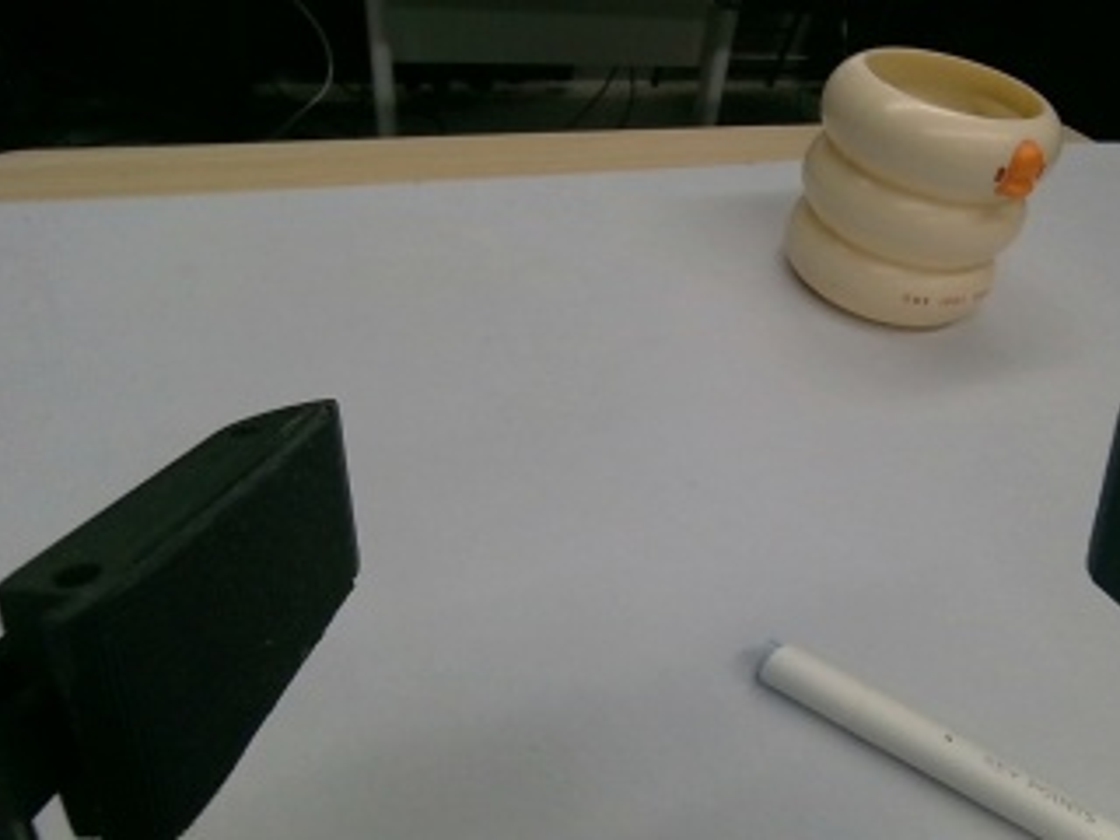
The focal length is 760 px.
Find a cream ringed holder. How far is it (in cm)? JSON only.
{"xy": [918, 187], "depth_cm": 30.8}
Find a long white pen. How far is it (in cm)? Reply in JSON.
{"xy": [936, 743], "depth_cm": 19.5}
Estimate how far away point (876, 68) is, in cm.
34.7
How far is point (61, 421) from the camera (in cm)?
23.4
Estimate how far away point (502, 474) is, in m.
0.251
